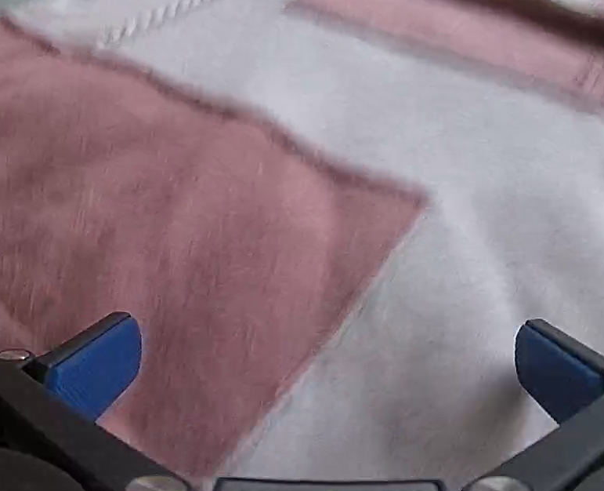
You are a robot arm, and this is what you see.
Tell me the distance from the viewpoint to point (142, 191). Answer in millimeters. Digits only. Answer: 203
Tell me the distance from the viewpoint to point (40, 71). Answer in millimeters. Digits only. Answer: 265
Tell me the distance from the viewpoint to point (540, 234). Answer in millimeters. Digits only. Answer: 188
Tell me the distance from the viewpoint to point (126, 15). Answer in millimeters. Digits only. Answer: 314
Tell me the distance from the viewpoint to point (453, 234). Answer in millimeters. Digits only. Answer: 188
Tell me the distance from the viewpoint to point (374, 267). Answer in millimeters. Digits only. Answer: 179
